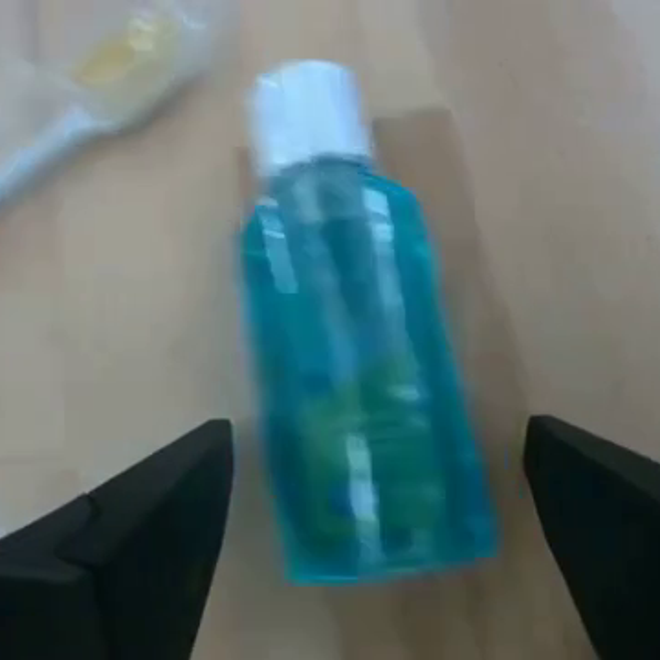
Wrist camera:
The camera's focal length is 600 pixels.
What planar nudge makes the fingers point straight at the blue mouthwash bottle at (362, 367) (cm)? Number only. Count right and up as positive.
(-0.5, 1.9)
